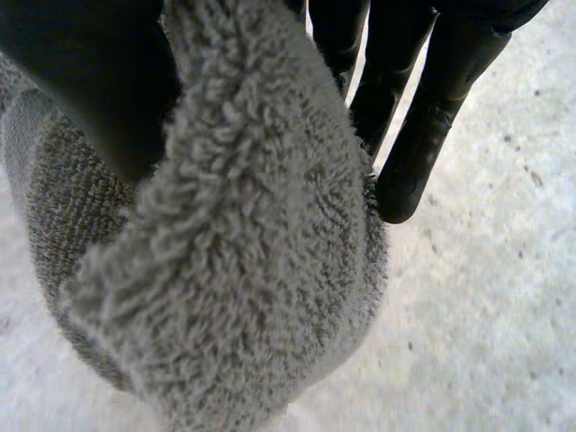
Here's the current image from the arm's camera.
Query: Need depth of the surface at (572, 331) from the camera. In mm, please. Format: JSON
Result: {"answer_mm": 468}
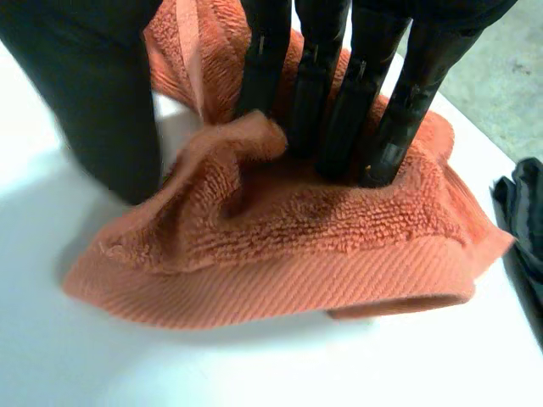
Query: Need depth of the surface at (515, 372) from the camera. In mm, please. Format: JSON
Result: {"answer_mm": 193}
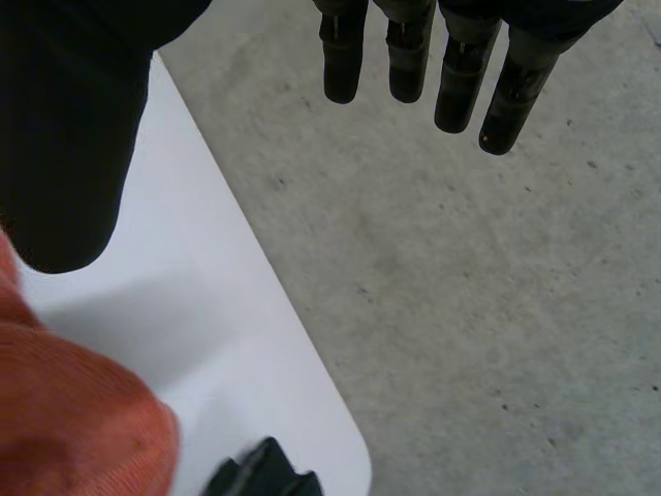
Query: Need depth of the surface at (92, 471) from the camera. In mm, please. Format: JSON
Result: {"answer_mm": 182}
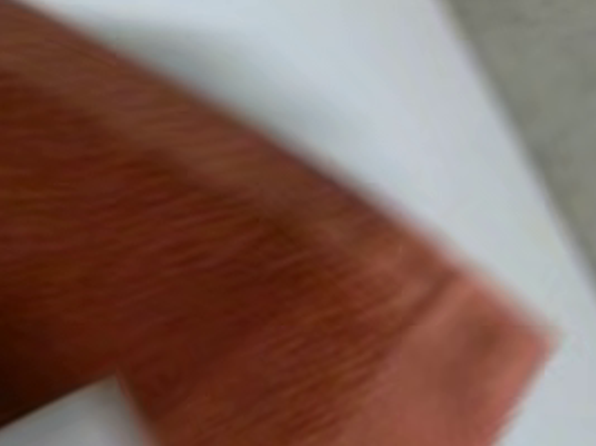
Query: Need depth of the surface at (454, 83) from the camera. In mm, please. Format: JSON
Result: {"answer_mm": 450}
